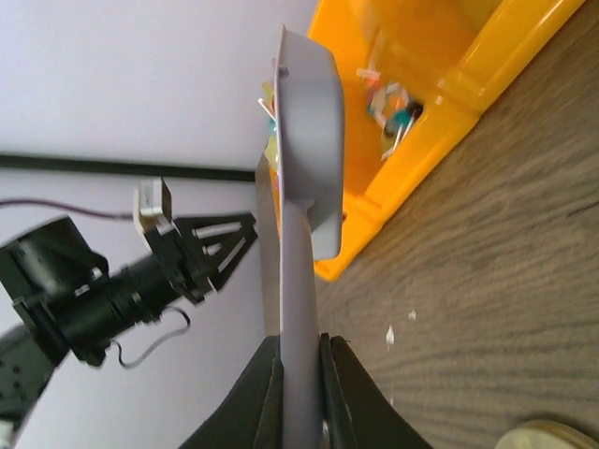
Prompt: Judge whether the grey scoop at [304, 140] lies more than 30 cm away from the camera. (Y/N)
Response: N

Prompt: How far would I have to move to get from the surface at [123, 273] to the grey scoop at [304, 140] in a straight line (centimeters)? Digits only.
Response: 29.7

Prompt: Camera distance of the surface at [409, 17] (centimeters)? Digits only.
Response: 22.9

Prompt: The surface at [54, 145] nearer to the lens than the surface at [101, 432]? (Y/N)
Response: N

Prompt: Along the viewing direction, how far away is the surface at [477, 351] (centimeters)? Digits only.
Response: 24.0

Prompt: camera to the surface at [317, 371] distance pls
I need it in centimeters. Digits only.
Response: 7.8

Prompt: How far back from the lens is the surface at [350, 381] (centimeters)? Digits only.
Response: 6.8

